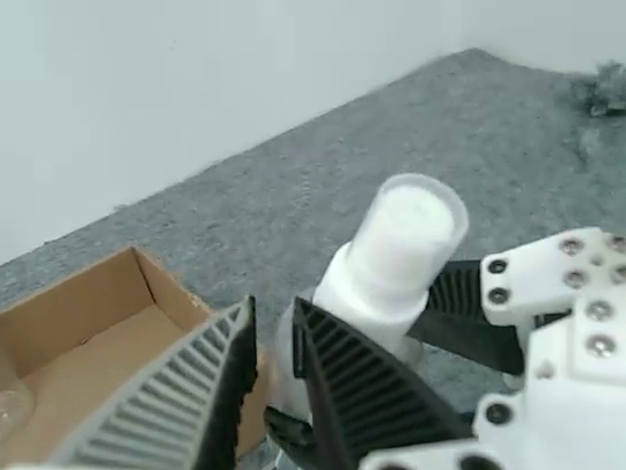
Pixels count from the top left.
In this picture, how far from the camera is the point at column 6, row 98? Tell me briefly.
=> Maybe 40.8 centimeters.
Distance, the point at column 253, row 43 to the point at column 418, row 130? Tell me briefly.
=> Around 19.2 centimeters, point to point.
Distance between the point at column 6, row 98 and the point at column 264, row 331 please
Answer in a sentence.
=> The distance is about 27.8 centimeters.
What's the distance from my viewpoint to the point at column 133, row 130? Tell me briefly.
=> Approximately 48.9 centimeters.
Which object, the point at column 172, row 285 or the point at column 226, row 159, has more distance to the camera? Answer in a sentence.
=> That would be the point at column 226, row 159.
